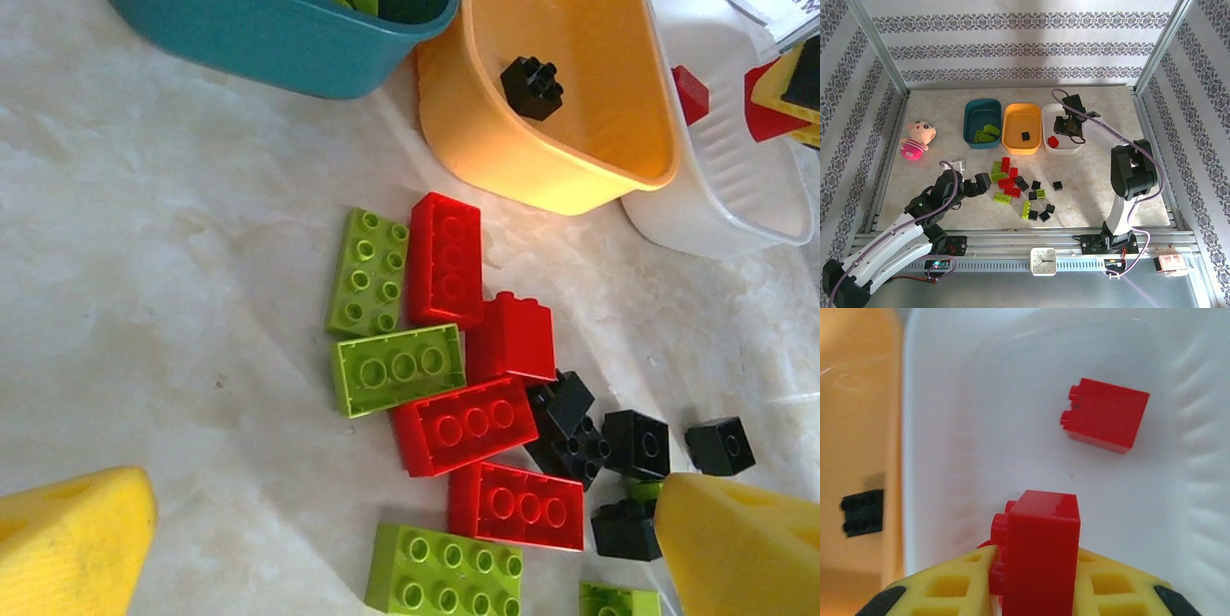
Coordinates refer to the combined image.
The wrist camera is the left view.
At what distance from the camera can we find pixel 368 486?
0.22 metres

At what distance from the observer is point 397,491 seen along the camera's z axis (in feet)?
0.72

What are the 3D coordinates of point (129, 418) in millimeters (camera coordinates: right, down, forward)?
(-97, 38, 179)

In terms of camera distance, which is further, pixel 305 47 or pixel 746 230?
pixel 746 230

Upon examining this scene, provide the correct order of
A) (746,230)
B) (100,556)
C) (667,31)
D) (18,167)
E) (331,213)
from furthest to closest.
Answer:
(667,31) > (746,230) > (331,213) > (18,167) > (100,556)

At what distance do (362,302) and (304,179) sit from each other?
2.71 inches

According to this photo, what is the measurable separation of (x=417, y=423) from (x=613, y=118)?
0.27 m

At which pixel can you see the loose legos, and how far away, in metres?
(466,430), 0.223 metres

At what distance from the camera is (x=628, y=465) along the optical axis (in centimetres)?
26.8

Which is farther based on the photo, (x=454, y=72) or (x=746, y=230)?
(x=746, y=230)

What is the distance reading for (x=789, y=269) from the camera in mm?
496

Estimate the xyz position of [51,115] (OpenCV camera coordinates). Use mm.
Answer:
(-138, -78, 197)

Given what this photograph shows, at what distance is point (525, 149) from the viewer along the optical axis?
0.825 ft

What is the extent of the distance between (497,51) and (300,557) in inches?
13.24

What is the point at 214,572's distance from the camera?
0.18 metres

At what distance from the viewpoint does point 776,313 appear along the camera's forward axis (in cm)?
45.1

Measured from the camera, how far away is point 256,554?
0.19 meters

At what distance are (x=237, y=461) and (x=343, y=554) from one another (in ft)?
0.18
